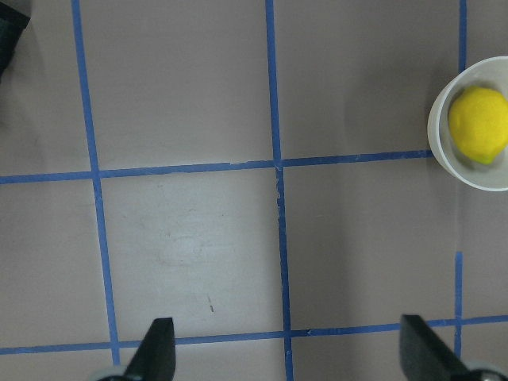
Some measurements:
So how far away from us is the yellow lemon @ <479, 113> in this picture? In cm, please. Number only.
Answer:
42.2
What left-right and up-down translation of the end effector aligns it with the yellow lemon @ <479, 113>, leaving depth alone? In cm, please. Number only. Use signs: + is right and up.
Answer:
[24.2, 11.8]
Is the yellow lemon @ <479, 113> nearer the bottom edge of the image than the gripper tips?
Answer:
no
